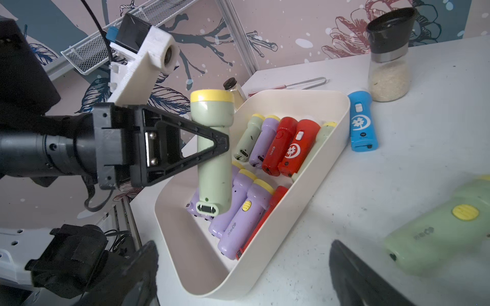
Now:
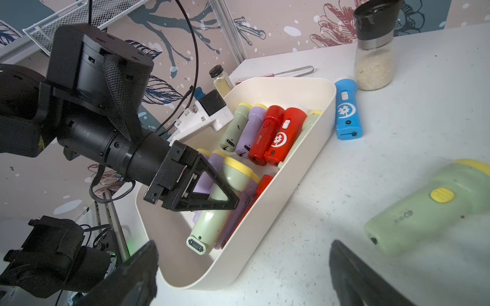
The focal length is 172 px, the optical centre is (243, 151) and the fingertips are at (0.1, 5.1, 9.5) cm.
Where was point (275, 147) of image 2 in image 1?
[288, 158]
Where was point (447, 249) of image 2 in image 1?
[473, 269]
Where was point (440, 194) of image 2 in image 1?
[463, 211]
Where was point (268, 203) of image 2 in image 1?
[283, 214]
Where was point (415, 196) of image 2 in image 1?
[436, 212]
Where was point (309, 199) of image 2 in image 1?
[324, 212]
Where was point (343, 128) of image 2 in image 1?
[358, 141]
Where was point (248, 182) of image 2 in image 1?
[263, 193]
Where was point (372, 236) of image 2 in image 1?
[391, 252]
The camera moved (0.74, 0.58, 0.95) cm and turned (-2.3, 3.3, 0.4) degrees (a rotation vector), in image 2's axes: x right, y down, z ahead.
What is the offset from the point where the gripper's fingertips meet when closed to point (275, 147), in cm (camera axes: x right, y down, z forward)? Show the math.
Same point in image 1: (288, 158)
Lens distortion: small
Without the rotation = (288, 158) rotated by (2.3, -3.3, -0.4) degrees = (278, 151)
Shift in y = 151 - 147 = 4 px, too small to triangulate
Depth: about 30.9 cm
Right of the camera = (x - centre x) * depth / focal length = (275 - 243) * 30.9 / 172 = 5.7 cm
Down from the camera = (y - centre y) * depth / focal length = (147 - 151) * 30.9 / 172 = -0.7 cm
Offset = (right, down, depth) - fingertips = (5.7, -0.7, 30.9) - (0.1, 5.1, 9.5) = (5.6, -5.8, 21.4) cm
Would closing now pinch that exact spot? no
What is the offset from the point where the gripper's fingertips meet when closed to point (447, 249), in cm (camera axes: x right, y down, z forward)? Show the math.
Same point in image 1: (473, 269)
Lens distortion: small
Without the rotation = (473, 269) rotated by (2.3, -3.3, -0.4) degrees = (443, 250)
Shift in x = 443 - 447 = -4 px, too small to triangulate
Depth: about 17.1 cm
Right of the camera: about 20.3 cm
Down from the camera: about 9.2 cm
Offset = (right, down, depth) - fingertips = (20.3, 9.2, 17.1) - (0.1, 5.1, 9.5) = (20.2, 4.1, 7.6) cm
Would closing now pinch that exact spot? no
